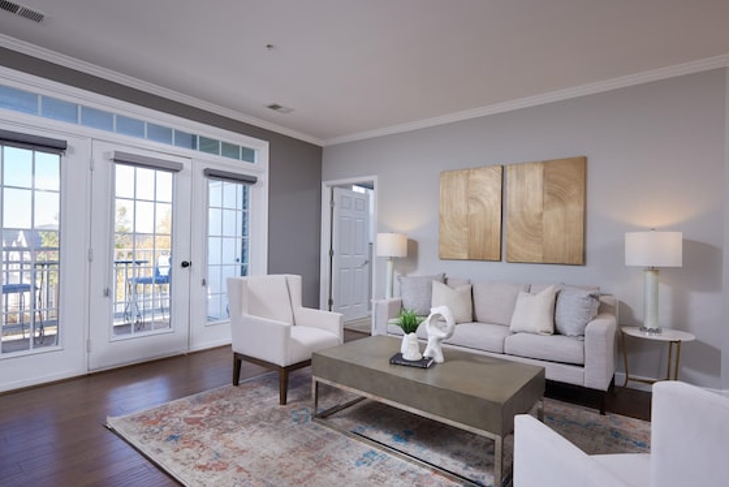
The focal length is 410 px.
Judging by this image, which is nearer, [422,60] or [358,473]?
[358,473]

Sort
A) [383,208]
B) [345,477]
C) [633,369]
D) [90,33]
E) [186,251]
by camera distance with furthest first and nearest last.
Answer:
[383,208]
[186,251]
[633,369]
[90,33]
[345,477]

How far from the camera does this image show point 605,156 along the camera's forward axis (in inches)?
150

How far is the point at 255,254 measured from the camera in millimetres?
5112

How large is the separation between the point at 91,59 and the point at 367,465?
3.83 metres

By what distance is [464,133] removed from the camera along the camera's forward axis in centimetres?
470

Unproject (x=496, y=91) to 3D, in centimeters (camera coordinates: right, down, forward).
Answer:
(129, -149, 405)

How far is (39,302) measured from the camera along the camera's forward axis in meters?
3.34

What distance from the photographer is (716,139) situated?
3346 millimetres

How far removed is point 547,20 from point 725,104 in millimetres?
1759

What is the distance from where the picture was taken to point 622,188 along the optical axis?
3729mm

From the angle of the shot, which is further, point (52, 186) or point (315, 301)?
point (315, 301)

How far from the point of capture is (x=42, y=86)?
330 cm

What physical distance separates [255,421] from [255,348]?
638 mm

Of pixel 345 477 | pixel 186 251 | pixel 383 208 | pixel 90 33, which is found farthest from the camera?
pixel 383 208

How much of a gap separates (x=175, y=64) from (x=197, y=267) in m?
2.06

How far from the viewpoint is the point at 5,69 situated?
3.10 m

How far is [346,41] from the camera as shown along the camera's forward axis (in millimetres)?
3105

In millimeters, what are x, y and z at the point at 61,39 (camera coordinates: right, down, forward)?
(-2339, -1571, 3120)

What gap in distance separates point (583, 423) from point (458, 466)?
114 centimetres

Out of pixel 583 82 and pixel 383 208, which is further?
pixel 383 208

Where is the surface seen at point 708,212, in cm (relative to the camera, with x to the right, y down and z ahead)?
(278, -25, 336)

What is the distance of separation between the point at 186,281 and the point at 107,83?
2040 millimetres
